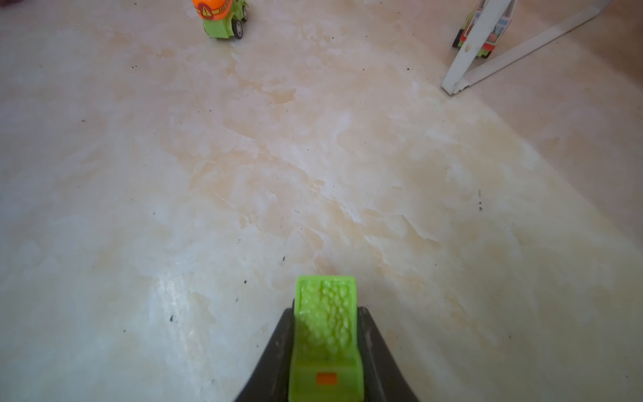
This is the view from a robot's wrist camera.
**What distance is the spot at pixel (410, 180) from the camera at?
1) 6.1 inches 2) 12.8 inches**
1

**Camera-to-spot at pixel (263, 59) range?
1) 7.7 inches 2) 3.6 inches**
1

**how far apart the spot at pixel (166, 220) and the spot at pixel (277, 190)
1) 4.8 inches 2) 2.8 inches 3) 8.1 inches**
2

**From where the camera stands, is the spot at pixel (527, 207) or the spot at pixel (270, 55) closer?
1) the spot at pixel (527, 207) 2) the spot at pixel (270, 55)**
1

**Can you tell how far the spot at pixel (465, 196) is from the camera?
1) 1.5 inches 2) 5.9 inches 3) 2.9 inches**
2

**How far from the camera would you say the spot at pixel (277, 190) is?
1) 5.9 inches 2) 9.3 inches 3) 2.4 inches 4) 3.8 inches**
1

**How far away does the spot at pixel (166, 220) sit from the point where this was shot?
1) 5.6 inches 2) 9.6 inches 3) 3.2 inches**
1

